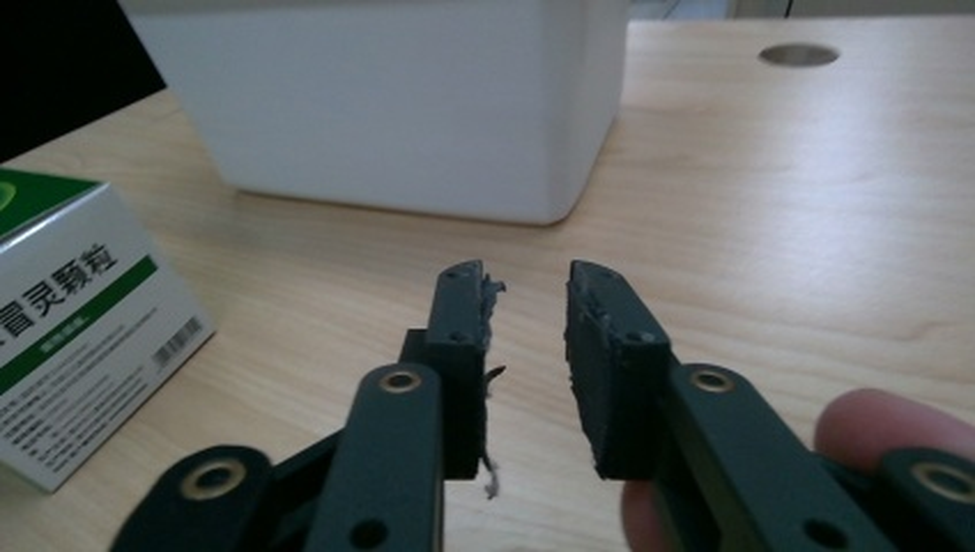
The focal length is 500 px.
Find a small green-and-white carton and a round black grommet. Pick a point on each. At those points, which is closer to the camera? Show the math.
Small green-and-white carton: pixel (70, 311), depth ≈ 15.8 cm
Round black grommet: pixel (799, 56), depth ≈ 35.4 cm
Comparison: 15.8 < 35.4
Closer: small green-and-white carton
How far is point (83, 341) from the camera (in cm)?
16.3
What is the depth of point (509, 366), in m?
0.178
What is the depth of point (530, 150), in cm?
20.6
